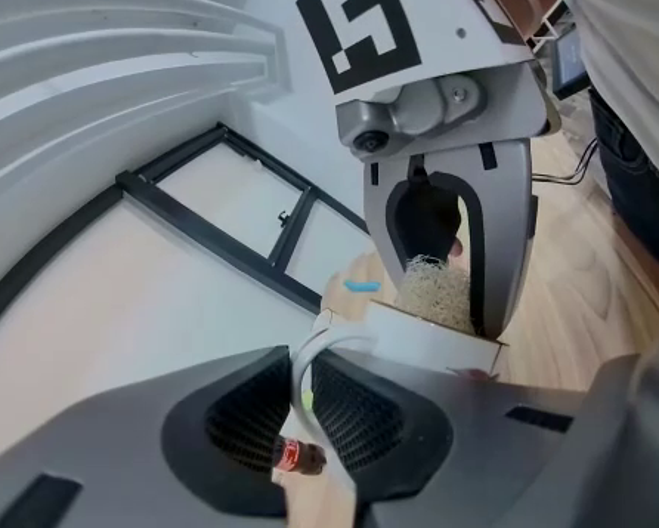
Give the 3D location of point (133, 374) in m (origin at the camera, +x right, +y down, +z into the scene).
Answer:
(-0.631, 0.397, 0.551)

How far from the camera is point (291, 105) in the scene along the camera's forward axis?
138.8 cm

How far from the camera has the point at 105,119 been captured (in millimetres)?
507

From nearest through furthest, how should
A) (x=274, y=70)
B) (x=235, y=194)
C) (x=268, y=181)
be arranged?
1. (x=235, y=194)
2. (x=268, y=181)
3. (x=274, y=70)

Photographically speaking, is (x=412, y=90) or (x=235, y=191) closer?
(x=412, y=90)

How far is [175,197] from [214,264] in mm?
404

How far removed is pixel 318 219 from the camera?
4.099 ft

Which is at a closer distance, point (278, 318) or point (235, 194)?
point (278, 318)

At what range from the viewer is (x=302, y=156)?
1.28 m

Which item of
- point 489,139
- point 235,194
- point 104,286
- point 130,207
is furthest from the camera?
point 235,194

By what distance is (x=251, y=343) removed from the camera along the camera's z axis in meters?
0.84

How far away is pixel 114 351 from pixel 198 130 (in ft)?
4.20

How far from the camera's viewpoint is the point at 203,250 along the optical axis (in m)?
0.90

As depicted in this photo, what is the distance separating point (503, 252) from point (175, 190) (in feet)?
4.03

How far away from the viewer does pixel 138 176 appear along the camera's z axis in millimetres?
777

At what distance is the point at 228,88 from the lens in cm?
109.8

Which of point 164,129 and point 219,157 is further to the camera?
point 219,157

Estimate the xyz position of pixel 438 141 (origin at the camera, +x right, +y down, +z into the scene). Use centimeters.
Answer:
(5.2, -5.6, 9.1)

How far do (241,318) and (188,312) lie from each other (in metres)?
0.21

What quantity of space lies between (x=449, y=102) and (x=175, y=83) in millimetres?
1446

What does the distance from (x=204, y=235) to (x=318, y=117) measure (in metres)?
1.21

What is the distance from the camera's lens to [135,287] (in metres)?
0.67

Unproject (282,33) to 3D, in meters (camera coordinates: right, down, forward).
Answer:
(-0.349, -2.027, 1.334)
